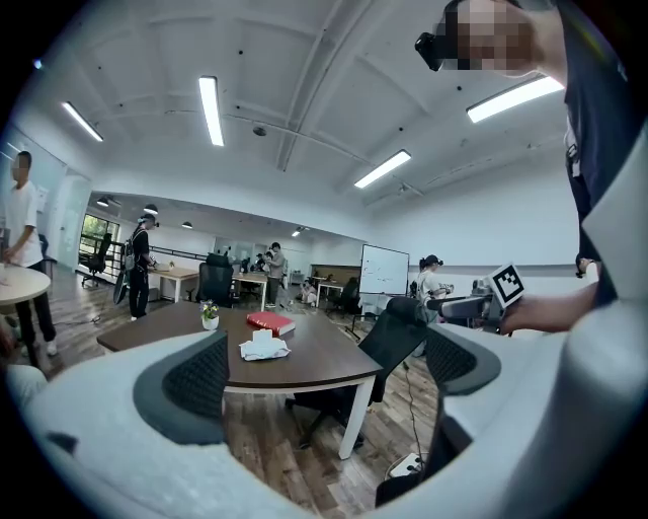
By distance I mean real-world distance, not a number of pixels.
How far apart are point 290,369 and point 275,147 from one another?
3768 mm

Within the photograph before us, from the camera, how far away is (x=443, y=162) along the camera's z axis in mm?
2158

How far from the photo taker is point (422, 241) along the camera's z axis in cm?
302.0

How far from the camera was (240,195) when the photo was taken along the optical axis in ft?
10.019

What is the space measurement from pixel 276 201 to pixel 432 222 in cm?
353.0

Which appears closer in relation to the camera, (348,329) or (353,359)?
(353,359)

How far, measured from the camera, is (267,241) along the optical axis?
585.1 cm

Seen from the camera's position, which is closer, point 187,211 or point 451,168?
point 451,168

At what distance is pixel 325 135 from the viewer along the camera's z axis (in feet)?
7.742

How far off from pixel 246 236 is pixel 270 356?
598.0cm

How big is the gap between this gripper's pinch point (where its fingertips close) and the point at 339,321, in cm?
365.5

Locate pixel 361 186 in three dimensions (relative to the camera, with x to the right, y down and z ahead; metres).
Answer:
(0.671, -1.408, 2.838)

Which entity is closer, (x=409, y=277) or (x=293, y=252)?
(x=409, y=277)

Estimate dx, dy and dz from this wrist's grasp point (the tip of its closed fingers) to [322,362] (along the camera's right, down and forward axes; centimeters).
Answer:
(-3.3, 41.6, 49.1)

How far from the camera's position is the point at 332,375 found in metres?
0.513

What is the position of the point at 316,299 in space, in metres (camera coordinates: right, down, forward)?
(-0.362, 1.329, 4.653)

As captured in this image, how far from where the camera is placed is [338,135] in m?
2.318

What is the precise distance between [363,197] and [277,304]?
4.006m

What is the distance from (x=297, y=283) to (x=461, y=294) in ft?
16.827

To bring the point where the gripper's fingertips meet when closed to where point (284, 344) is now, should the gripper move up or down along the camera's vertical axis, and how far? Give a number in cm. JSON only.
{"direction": "down", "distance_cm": 37.2}

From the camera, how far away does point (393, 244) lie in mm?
3751

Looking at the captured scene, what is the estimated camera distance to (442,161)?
2.146m

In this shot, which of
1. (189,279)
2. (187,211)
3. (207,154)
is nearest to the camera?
(189,279)

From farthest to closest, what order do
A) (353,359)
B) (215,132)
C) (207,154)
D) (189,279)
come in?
1. (207,154)
2. (189,279)
3. (215,132)
4. (353,359)

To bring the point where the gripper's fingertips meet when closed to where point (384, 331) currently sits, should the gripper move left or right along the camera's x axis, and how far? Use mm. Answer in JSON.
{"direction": "right", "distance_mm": 447}

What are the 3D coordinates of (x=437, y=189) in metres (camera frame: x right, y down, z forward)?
(2.394, -1.483, 2.759)

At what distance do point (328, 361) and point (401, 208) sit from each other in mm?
3977
